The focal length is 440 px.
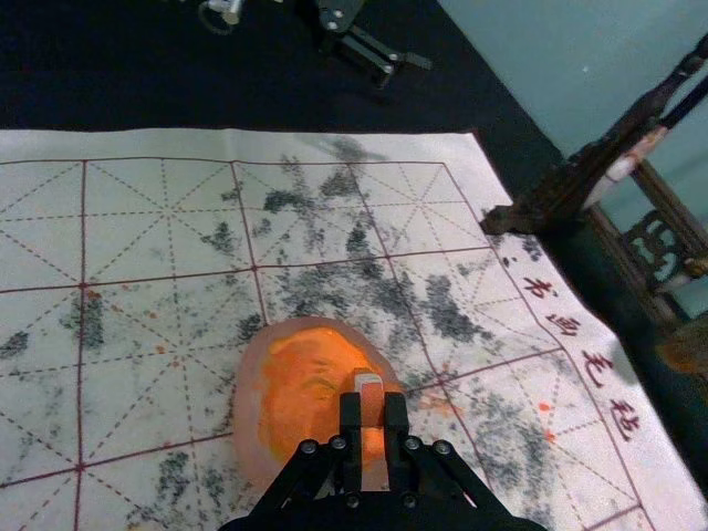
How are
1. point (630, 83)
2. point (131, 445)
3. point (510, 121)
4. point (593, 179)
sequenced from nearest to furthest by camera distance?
point (131, 445) → point (593, 179) → point (630, 83) → point (510, 121)

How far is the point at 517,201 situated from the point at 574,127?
0.583 feet

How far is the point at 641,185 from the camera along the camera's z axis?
288 millimetres

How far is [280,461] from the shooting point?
20.9 centimetres

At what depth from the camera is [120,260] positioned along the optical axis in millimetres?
261

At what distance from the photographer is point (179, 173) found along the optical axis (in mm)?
312

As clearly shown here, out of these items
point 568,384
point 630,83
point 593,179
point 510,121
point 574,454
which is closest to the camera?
point 574,454

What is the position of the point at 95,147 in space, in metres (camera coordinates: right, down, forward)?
(-0.180, -0.083, 0.304)

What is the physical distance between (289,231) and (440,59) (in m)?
0.354

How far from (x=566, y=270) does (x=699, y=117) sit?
0.166 meters

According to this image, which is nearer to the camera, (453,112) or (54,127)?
(54,127)

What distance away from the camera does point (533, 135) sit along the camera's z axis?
0.480 metres

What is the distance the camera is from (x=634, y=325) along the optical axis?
342mm

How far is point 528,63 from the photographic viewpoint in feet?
1.652

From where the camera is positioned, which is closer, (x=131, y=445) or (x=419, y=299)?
(x=131, y=445)

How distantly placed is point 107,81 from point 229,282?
0.211 m

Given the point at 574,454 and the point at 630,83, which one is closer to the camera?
the point at 574,454

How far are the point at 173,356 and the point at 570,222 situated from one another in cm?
32.8

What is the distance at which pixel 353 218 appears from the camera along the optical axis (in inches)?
13.15

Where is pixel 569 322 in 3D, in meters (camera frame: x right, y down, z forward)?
(0.164, 0.043, 0.325)

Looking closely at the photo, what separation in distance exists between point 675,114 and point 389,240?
193 millimetres

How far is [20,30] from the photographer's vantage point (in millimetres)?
351

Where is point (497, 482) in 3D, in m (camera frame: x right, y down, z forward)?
(0.081, 0.120, 0.239)
